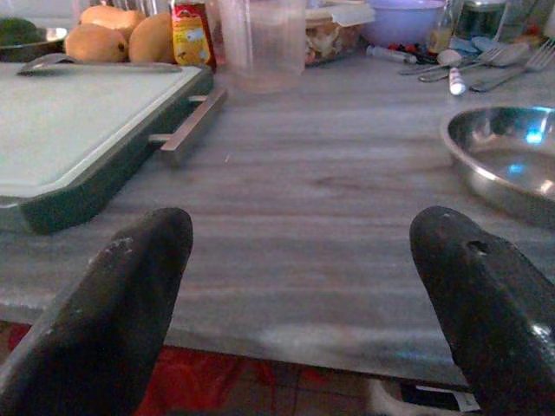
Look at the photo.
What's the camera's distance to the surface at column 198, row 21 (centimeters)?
42.2 cm

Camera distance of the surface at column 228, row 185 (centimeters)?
24.0 cm

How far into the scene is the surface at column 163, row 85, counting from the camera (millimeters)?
358 mm

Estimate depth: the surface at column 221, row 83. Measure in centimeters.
41.8 cm

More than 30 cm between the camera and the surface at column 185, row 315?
no

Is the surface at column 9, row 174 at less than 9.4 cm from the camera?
no

